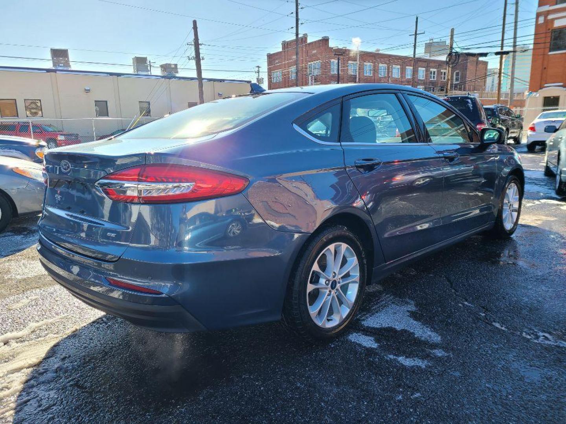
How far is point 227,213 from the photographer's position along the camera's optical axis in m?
1.99

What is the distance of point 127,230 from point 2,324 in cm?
174

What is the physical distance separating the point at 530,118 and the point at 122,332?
3608 cm

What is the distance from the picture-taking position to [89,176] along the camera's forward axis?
2152 millimetres

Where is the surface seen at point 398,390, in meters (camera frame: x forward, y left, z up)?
(2.14, -0.61, -0.95)

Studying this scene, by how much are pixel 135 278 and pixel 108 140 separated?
3.95ft

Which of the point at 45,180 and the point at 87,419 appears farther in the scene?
the point at 45,180

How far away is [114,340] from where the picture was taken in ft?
8.82

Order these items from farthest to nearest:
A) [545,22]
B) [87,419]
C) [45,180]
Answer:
[545,22]
[45,180]
[87,419]

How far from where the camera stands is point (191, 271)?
1.92m

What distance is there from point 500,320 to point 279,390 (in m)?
1.76

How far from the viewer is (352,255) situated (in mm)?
2705

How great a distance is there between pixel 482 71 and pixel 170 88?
48.4m

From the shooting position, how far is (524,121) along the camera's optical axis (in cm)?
3181

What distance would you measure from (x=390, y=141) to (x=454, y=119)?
1.29m

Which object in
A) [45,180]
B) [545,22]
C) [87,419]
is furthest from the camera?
[545,22]

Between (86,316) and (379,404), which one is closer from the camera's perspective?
(379,404)

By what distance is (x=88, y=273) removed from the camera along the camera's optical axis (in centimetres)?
214

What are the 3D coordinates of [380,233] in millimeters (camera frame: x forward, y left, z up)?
(2867, -695, -155)

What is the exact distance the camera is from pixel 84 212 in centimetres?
222

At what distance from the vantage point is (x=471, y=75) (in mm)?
58750

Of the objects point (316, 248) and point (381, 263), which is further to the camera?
point (381, 263)

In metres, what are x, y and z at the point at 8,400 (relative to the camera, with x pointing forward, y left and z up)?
(2.11, 1.44, -0.99)
